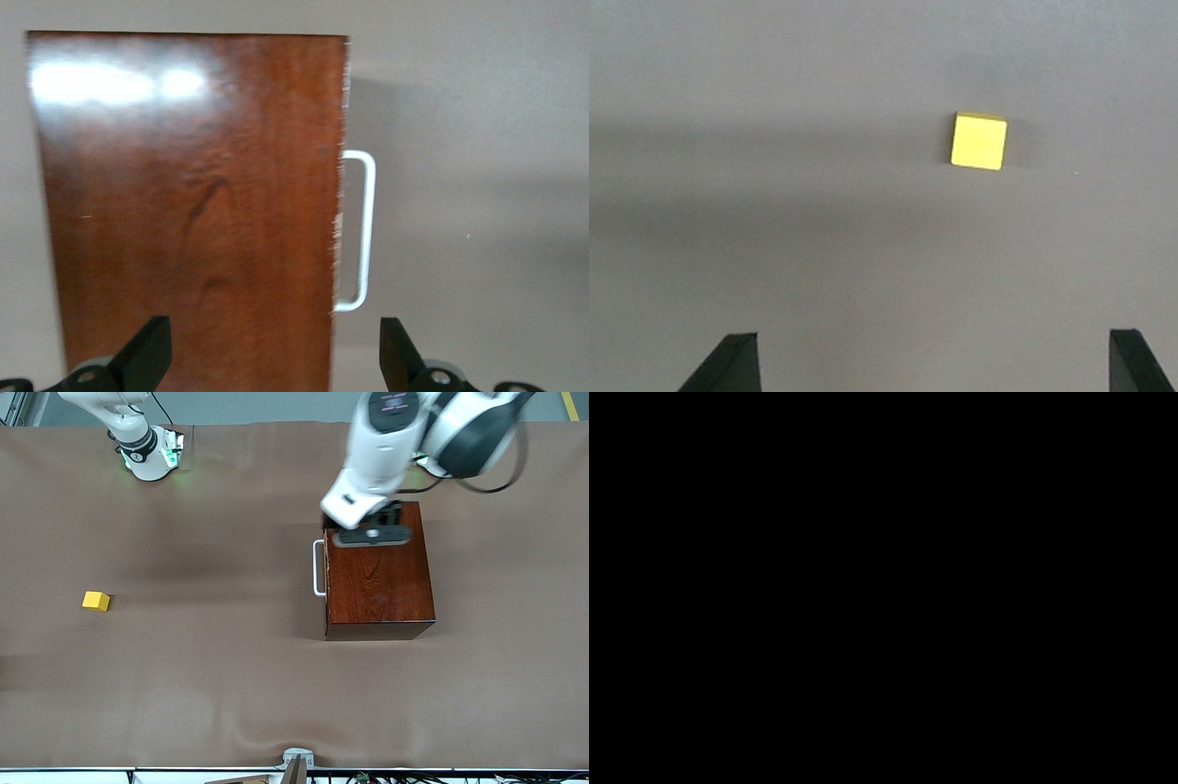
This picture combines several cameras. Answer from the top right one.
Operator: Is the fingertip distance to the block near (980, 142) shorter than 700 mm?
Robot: Yes
